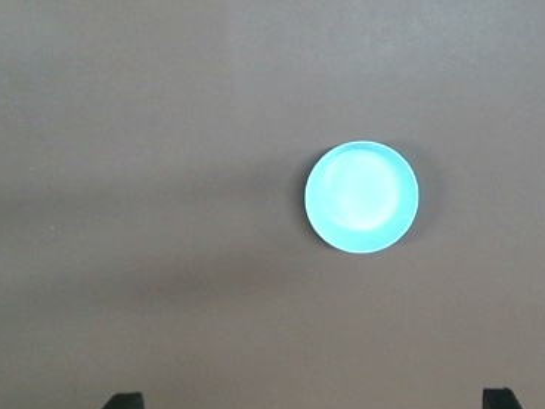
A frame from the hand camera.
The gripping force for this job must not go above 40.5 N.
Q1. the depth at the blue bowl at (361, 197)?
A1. 63.0 cm

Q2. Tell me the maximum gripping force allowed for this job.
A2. The maximum gripping force allowed is 40.5 N.

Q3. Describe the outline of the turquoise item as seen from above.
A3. Round, like a circle

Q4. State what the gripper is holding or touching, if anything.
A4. The gripper is not holding or touching anything.

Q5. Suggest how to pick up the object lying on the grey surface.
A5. Grip it gently by the rim

